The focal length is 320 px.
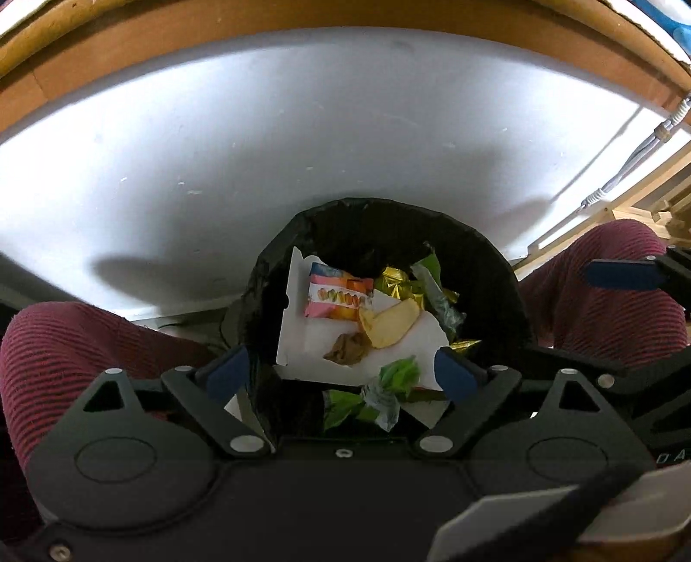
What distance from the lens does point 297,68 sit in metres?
0.183

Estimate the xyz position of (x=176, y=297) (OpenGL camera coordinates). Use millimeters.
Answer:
(-295, -42, -522)

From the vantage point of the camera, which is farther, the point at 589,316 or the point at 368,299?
the point at 368,299

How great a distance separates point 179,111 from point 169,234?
0.183 metres

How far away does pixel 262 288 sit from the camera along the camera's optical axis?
0.287m

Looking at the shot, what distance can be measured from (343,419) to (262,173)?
0.825ft

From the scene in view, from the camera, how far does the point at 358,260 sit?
0.380 metres

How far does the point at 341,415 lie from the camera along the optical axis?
0.304 meters

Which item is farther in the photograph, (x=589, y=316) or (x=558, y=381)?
(x=589, y=316)

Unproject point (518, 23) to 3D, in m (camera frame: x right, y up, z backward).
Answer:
(0.109, 0.156, -0.134)

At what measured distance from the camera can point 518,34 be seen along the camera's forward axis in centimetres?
14.4

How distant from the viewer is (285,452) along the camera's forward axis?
0.058 meters

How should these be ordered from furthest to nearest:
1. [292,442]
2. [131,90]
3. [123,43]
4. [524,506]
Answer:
1. [131,90]
2. [123,43]
3. [292,442]
4. [524,506]

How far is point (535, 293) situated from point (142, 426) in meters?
0.408

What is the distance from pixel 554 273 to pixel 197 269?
0.475 meters

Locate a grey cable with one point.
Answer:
(621, 174)

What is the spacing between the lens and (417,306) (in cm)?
34.4

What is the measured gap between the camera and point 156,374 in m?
0.264

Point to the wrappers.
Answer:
[339,296]
